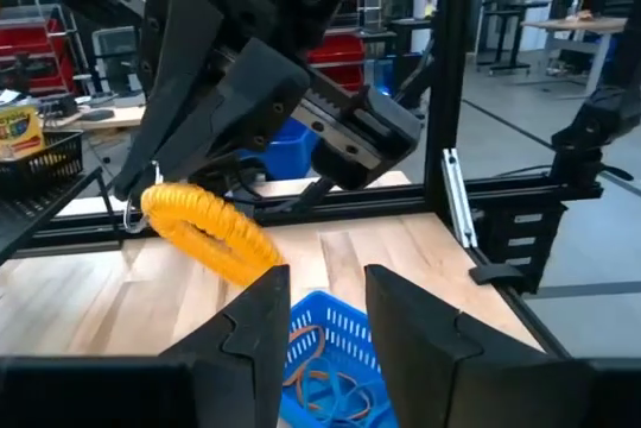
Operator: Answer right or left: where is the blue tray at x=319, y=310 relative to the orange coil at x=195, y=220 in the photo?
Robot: right
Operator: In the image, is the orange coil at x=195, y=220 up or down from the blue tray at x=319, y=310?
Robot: up
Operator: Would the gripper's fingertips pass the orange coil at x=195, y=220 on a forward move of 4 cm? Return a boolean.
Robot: True
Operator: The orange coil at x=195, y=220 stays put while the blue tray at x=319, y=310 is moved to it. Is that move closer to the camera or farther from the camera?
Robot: closer
